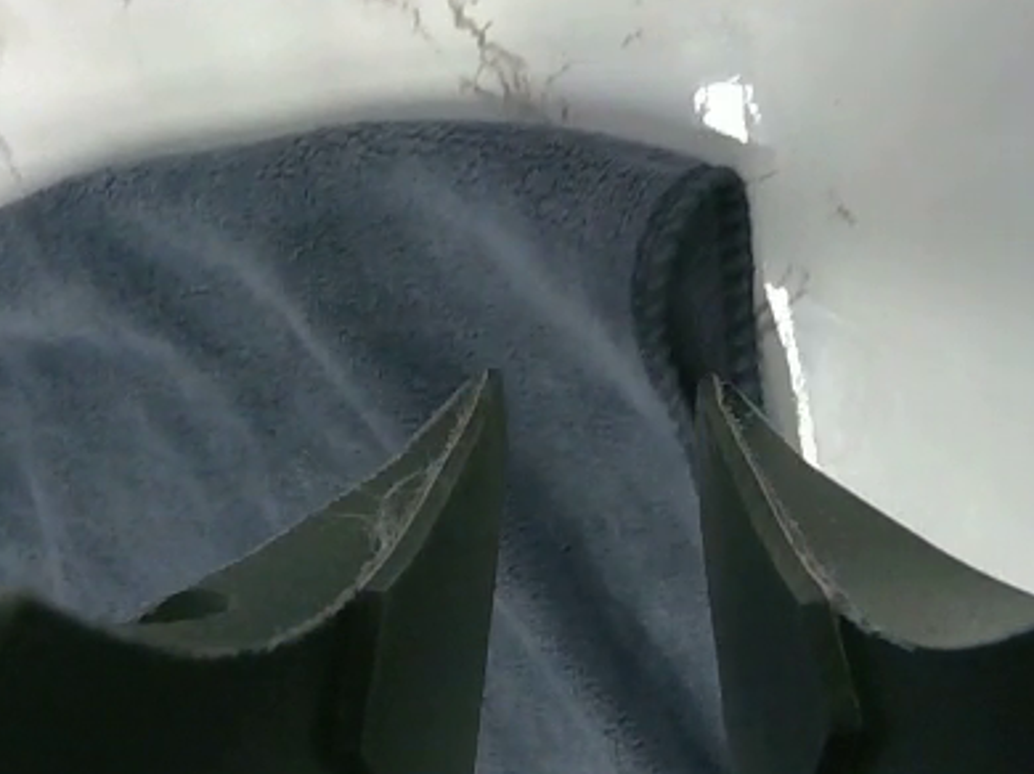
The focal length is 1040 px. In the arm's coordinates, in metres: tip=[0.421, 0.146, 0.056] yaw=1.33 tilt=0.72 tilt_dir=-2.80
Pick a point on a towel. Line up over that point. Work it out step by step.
Towel: at (128, 375)
Spot straight below the gripper: (661, 355)
Offset right in the image ≈ -0.143 m
Offset up in the image ≈ -0.032 m
Image right, in the arm's axes = (cos(yaw), sin(yaw)) = (cos(1.33), sin(1.33)) = (0.238, 0.971)
Image up, in the arm's axes = (-sin(yaw), cos(yaw)) = (-0.971, 0.238)
Move = offset right * image right + offset up * image up = -0.143 * (0.238, 0.971) + (-0.032) * (-0.971, 0.238) = (-0.003, -0.146) m
Target = tip + move = (0.421, 0.146) + (-0.003, -0.146) = (0.418, 0.000) m
Distance to move = sqrt((-0.003)^2 + (-0.146)^2) = 0.146 m
Lined up before the move (within 0.02 m)? 0.146 >= 0.02, so no
